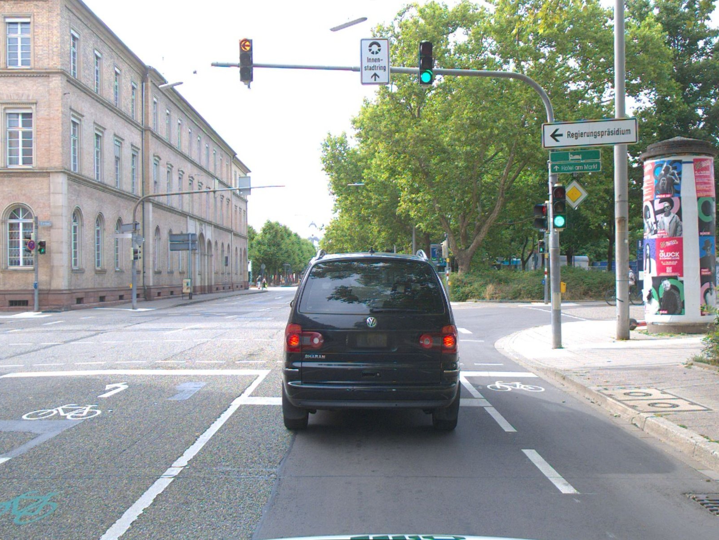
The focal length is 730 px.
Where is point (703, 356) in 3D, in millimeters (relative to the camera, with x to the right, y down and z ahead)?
(5146, 1228, 10808)

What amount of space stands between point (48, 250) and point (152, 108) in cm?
1595

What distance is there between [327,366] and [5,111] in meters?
31.1

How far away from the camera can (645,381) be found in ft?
31.6

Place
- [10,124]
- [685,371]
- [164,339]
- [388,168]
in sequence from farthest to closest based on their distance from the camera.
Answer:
[388,168] → [10,124] → [164,339] → [685,371]

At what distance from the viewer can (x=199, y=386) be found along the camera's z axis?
9905 millimetres

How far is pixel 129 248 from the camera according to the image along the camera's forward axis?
137ft

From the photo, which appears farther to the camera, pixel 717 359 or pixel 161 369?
pixel 161 369

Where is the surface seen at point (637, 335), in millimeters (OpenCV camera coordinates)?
(6131, 1376, 15904)

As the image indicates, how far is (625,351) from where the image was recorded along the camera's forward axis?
43.9 feet

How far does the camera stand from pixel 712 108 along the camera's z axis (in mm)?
34567

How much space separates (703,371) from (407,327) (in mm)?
5642

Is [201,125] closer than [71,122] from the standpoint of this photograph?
No

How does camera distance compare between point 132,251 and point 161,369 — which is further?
point 132,251

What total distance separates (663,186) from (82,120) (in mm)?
27833

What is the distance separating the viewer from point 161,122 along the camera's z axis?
48097mm

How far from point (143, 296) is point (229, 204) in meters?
30.6

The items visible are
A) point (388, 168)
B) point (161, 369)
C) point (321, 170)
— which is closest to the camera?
point (161, 369)

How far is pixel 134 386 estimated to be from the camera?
998cm

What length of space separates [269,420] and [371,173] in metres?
46.9

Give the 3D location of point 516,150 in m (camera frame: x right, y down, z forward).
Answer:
(7.38, -5.36, 33.96)

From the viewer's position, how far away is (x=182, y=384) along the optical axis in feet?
33.5

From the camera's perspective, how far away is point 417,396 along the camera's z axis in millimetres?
6407
